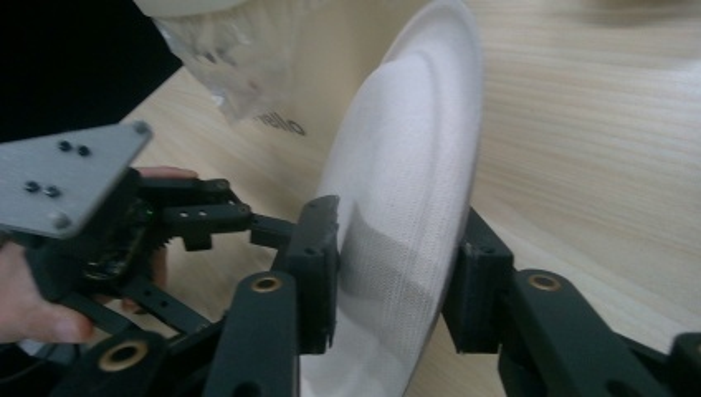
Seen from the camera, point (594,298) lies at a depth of 15 cm.
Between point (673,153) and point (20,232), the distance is 31 cm.
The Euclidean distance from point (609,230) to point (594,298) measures 4 cm.
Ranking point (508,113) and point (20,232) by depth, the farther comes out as point (508,113).
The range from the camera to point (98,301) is 17 cm.
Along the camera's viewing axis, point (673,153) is 18 cm out.
